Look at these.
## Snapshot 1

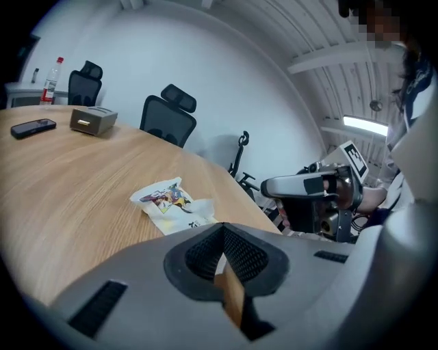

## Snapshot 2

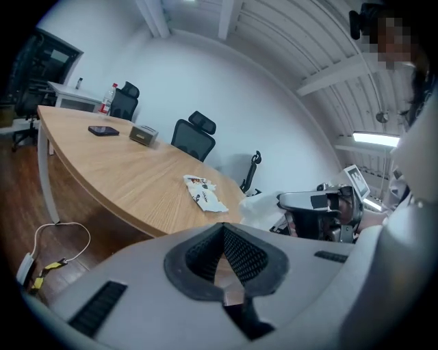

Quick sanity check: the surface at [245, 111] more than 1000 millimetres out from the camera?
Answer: yes
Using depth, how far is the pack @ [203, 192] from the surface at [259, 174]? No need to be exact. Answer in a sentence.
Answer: Going straight from the pack @ [203, 192] to the surface at [259, 174] covers 1778 millimetres.
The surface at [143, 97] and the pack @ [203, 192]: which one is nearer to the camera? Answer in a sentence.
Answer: Between the surface at [143, 97] and the pack @ [203, 192], the lens is nearest to the pack @ [203, 192].
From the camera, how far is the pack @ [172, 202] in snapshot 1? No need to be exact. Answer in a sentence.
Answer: Relative to the camera, the pack @ [172, 202] in snapshot 1 sits at a depth of 146 millimetres.
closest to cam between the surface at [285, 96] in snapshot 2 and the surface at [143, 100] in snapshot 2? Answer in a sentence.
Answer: Depth-wise, of the surface at [285, 96] in snapshot 2 and the surface at [143, 100] in snapshot 2, the nearer is the surface at [143, 100] in snapshot 2.
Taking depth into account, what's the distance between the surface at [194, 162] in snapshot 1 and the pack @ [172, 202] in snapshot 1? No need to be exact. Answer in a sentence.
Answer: A string stretched from the surface at [194, 162] in snapshot 1 to the pack @ [172, 202] in snapshot 1 would measure 397 millimetres.
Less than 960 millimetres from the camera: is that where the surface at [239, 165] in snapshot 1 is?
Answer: no
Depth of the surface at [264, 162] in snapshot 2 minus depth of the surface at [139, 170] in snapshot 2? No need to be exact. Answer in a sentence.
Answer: The surface at [264, 162] in snapshot 2 is more remote from the camera than the surface at [139, 170] in snapshot 2 by 1582 millimetres.
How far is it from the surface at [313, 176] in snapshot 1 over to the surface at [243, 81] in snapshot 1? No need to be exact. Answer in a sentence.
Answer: From the surface at [313, 176] in snapshot 1 to the surface at [243, 81] in snapshot 1 it is 1809 millimetres.
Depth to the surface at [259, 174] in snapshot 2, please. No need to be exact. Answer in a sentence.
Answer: The surface at [259, 174] in snapshot 2 sits 1898 millimetres from the camera.
